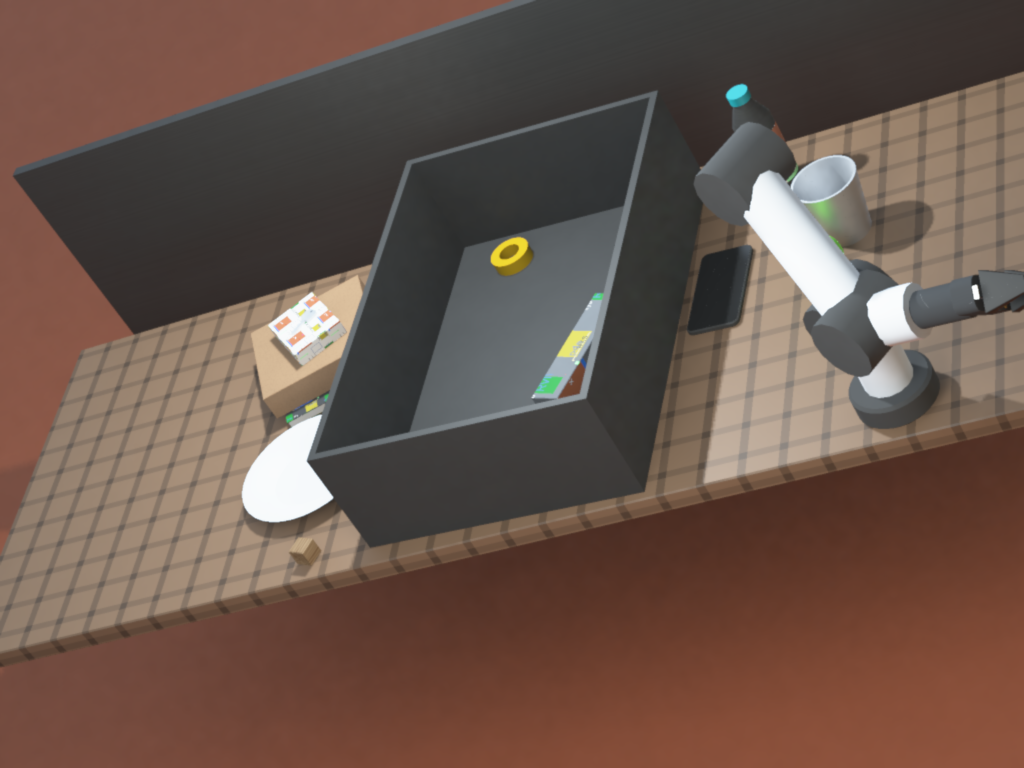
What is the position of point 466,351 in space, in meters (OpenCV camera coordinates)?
(-0.064, -0.045, 3.431)

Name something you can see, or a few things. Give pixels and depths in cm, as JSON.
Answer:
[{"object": "phone", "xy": [720, 290], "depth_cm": 325.2}, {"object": "box", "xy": [309, 332], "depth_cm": 350.7}]

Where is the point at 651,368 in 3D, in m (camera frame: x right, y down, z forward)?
(0.178, -0.020, 3.144)

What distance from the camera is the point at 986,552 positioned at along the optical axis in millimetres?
3554

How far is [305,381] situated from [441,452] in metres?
0.475

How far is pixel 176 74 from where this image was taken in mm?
5887

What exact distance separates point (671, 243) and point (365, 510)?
0.548 m

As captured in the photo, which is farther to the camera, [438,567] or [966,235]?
[438,567]

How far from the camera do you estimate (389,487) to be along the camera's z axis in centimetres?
312.8

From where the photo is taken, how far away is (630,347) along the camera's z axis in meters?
3.098

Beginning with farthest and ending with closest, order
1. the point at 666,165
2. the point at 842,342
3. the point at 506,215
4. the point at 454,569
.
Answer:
the point at 454,569, the point at 506,215, the point at 666,165, the point at 842,342

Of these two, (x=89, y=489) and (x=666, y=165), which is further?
(x=89, y=489)

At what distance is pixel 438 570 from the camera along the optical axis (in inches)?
161.45

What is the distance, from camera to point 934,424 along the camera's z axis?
2.891 m

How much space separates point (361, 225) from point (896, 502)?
3.067ft

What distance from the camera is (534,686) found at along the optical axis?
3.793 metres

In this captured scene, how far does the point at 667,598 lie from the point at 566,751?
30.0 cm

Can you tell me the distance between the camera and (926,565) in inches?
141.38
